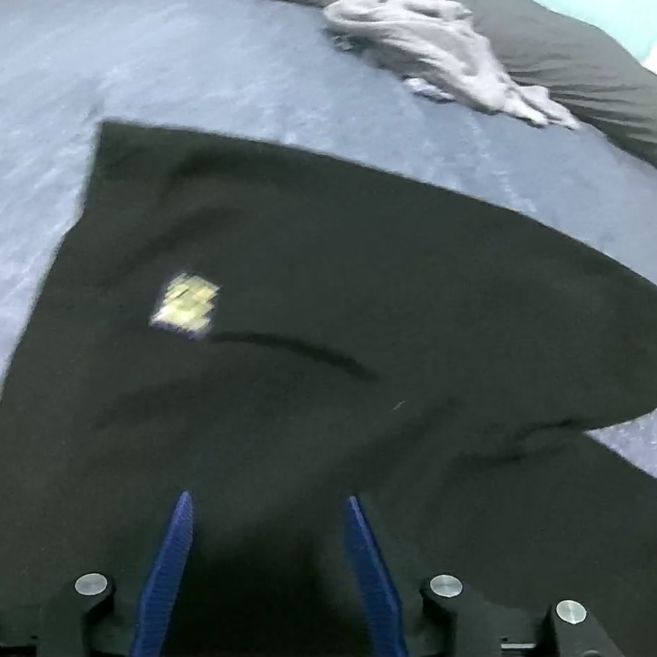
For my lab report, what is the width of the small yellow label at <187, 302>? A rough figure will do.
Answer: Approximately 1 inch
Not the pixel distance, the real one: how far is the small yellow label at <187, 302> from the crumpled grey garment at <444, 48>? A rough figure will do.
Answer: Approximately 23 inches
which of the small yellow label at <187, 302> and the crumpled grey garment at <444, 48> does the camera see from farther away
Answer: The crumpled grey garment
